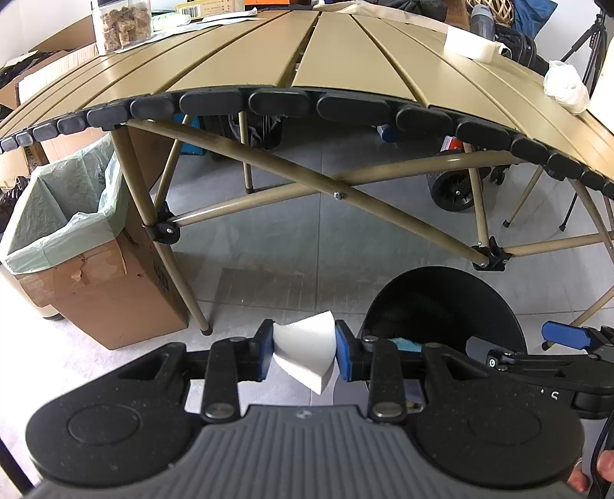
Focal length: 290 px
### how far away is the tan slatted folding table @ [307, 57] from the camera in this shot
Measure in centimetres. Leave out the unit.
13.8

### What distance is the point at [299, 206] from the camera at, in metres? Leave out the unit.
0.771

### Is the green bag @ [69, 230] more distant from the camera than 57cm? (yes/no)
no

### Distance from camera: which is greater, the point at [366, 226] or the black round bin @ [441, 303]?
point at [366, 226]

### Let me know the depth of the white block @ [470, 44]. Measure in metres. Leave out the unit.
0.214

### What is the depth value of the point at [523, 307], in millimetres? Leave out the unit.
598

